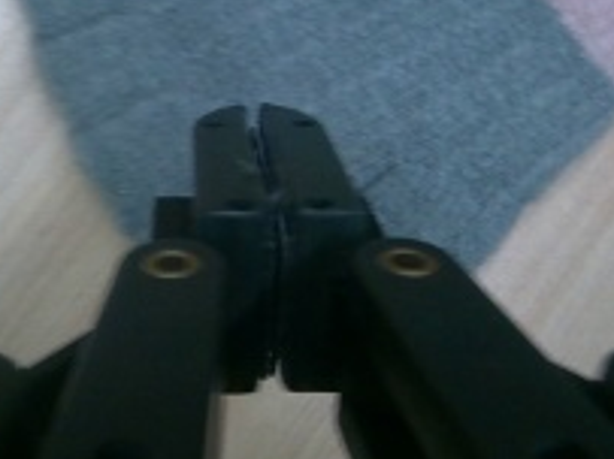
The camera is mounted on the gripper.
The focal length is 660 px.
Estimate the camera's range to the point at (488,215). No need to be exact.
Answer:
147 mm
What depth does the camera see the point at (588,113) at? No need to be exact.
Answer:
157 mm
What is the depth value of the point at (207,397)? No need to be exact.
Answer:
58 mm
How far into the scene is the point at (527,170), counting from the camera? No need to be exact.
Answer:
149 mm
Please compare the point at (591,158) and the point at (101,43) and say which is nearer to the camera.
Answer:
the point at (101,43)
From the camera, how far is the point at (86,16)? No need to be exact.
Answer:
139 mm
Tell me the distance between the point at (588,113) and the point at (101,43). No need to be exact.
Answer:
111 mm
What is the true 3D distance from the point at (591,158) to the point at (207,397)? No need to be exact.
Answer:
133 mm
